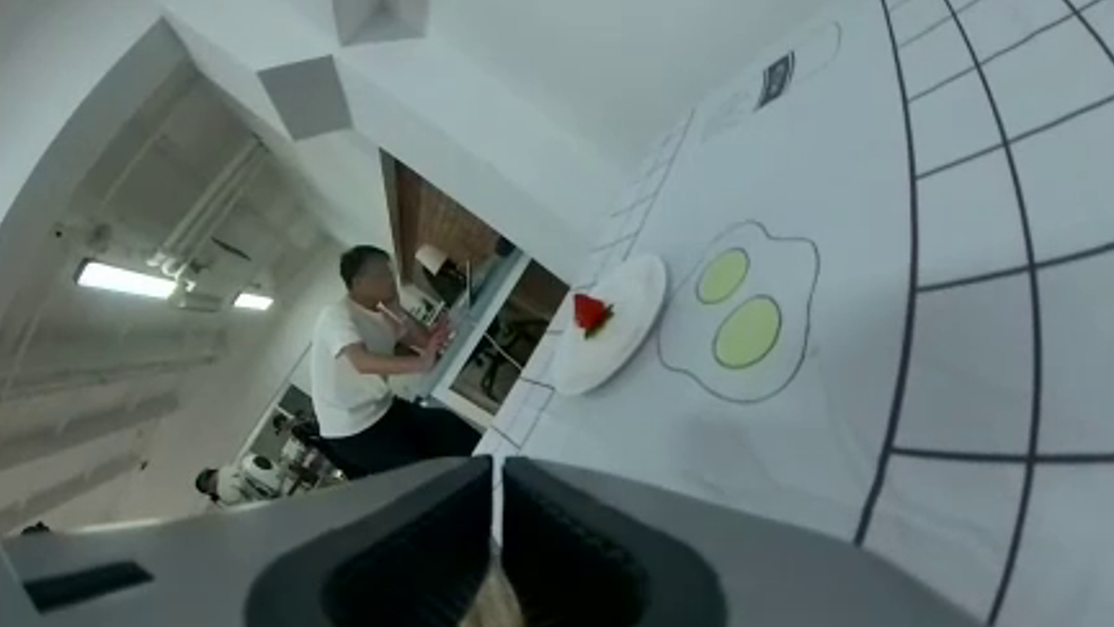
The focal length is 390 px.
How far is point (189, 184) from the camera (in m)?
2.641
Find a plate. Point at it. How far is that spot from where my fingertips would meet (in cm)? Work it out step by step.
Where the fingertips would meet: at (480, 445), depth ~ 10.7 cm
Plate: at (633, 287), depth ~ 35.9 cm
Forward = object depth - fingertip depth = 35.9 - 10.7 = 25.2 cm
Right of the fingertips ~ 12.9 cm
Down from the fingertips ~ -2.9 cm
Total distance = sqrt(forward**2 + right**2 + down**2) = sqrt(25.2**2 + 12.9**2 + (-2.9)**2) = 28.5 cm
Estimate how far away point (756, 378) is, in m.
0.176
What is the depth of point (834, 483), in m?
0.108
